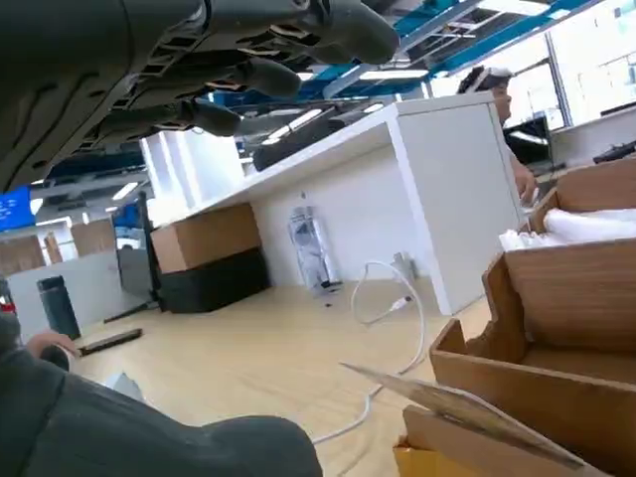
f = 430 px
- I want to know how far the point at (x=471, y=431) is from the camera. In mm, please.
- Approximately 146 mm.
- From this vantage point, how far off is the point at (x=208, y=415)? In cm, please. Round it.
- It's about 38 cm away.
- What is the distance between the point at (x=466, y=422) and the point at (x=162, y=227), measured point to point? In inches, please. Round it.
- roughly 40 in
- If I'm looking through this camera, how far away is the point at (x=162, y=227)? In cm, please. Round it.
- Close to 106 cm.
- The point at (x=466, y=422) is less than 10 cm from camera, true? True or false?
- false
